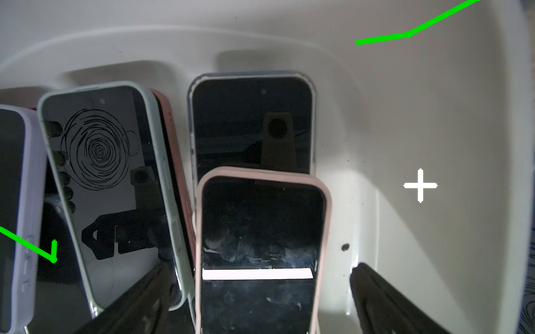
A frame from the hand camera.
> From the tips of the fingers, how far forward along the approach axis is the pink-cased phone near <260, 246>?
1.5 centimetres.
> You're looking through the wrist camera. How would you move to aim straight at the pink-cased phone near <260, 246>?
Left 0.2 centimetres, up 0.1 centimetres.
